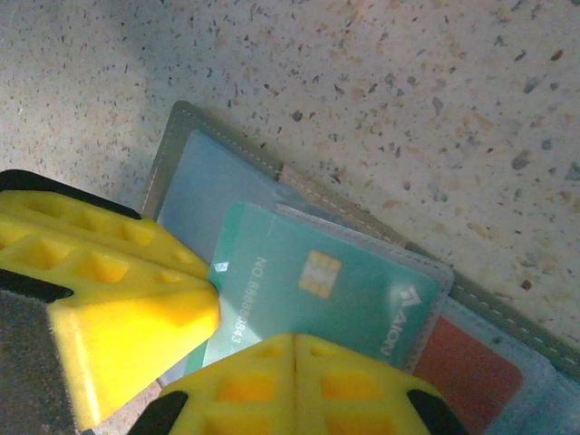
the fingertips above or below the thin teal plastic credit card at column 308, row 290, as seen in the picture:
Below.
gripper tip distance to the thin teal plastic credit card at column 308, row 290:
1.8 centimetres.
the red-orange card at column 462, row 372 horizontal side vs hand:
Right.
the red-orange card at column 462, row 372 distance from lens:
8.0 centimetres.
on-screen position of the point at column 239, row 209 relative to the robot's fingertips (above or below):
Above.
